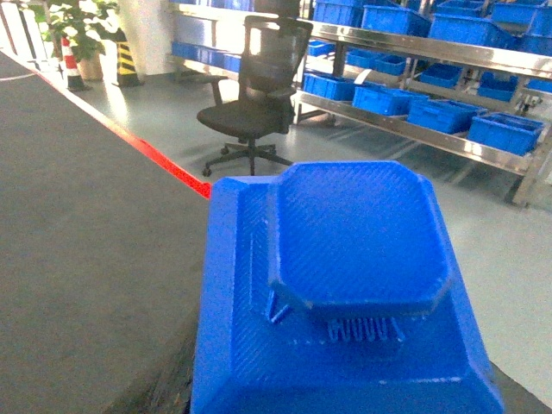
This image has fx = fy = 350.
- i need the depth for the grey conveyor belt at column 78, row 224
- The camera sees the grey conveyor belt at column 78, row 224 at a depth of 53.3 cm.
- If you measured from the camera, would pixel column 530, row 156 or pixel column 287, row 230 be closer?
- Of pixel column 530, row 156 and pixel column 287, row 230, the one in front from the camera's view is pixel column 287, row 230.
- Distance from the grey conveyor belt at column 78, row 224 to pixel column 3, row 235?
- The distance of pixel column 3, row 235 from the grey conveyor belt at column 78, row 224 is about 9.5 cm.
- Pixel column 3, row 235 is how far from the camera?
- The depth of pixel column 3, row 235 is 49.6 cm.
